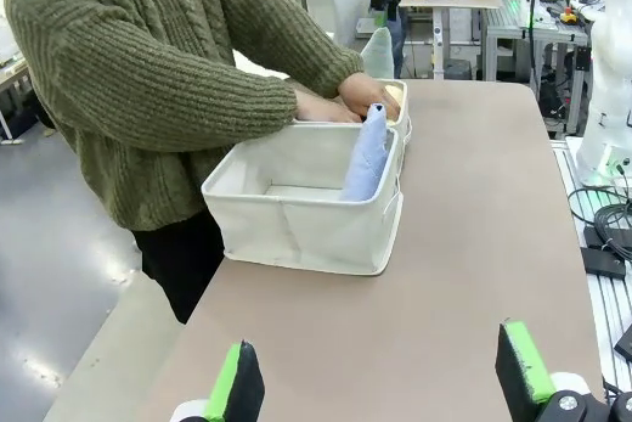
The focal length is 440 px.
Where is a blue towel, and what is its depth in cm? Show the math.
Location: (370, 155)
Edges: (354, 150), (386, 159)
Size in pixels = √((386 - 354)² + (159 - 150)²) = 33 px
Actual size ≈ 5.1 cm
Distance = focal length × actual size / size in pixels = 440 × 5.1 / 33 = 68.0 cm
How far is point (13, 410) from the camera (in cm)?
145.8
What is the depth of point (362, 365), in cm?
55.0
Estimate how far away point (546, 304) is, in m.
0.58
